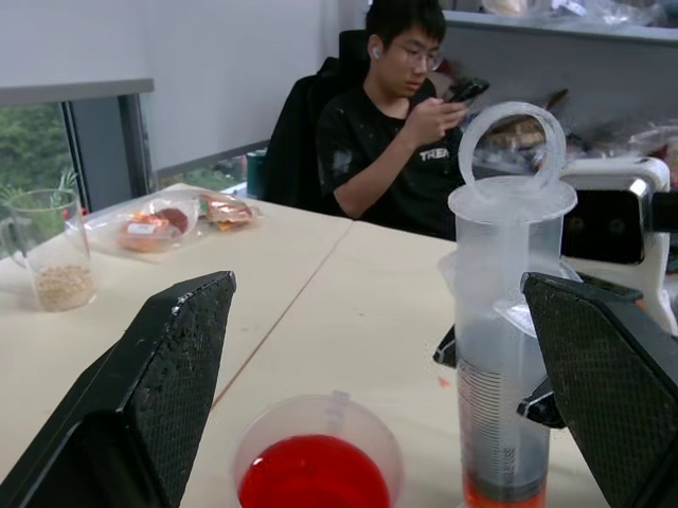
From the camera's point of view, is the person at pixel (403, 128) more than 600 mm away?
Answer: Yes.
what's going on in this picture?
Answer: a robot gripper is reaching over a pale table with a cup of red liquid and a large syringe on it, while someone in a black t-shirt sits behind it looking at a phone.
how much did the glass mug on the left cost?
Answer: can't tell from the photo
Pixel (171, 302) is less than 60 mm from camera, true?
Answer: No.
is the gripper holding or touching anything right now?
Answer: doesn't look like it's gripping anything, though its right finger is close to the big syringe
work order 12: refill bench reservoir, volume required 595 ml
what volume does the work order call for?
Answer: 595 ml
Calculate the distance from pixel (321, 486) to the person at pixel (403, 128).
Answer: 872 mm.
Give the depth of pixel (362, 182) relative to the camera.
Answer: 1029 mm.
